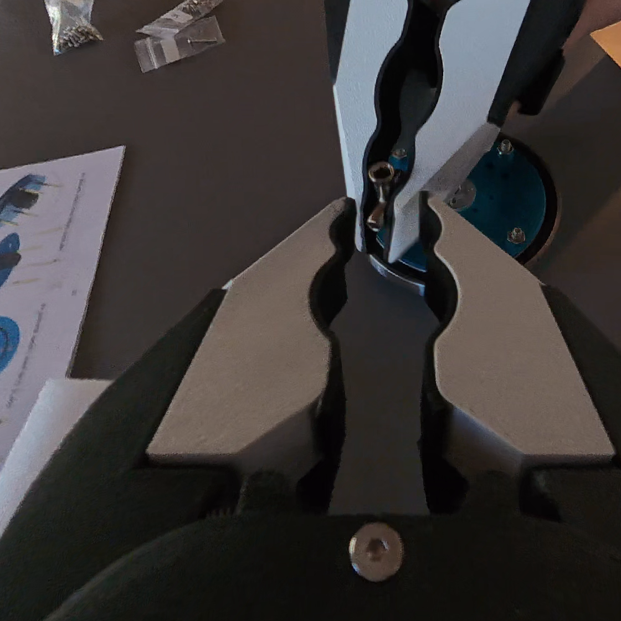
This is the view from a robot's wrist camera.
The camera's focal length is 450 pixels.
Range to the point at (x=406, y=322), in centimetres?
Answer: 19.8 cm
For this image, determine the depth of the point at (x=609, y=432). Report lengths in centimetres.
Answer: 6.3 cm
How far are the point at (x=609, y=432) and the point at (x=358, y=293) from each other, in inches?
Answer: 6.0 in
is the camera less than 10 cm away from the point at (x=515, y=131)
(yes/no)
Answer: no
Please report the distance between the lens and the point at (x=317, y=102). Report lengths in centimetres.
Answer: 27.5 cm
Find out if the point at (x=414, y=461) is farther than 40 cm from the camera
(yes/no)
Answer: no
